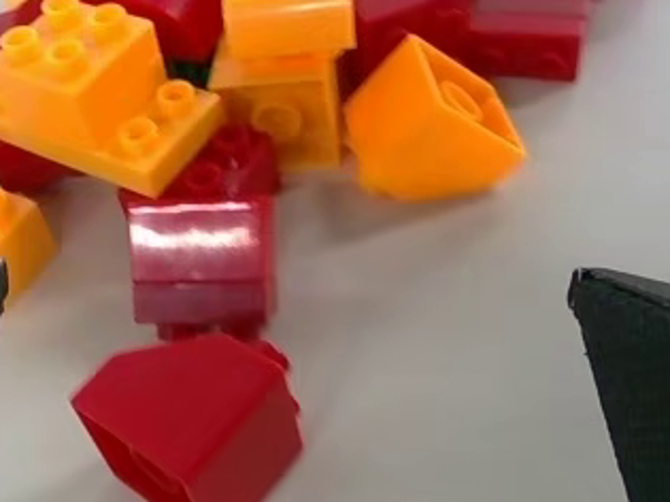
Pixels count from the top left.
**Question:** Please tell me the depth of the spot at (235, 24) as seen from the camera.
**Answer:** The spot at (235, 24) sits about 7.7 inches away.

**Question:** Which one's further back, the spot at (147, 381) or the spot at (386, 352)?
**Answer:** That's the spot at (386, 352).

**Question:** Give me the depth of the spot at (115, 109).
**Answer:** About 7.7 inches from the camera.

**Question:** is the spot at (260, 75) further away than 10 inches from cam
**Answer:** No

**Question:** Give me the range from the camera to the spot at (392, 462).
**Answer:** About 6.6 inches from the camera.

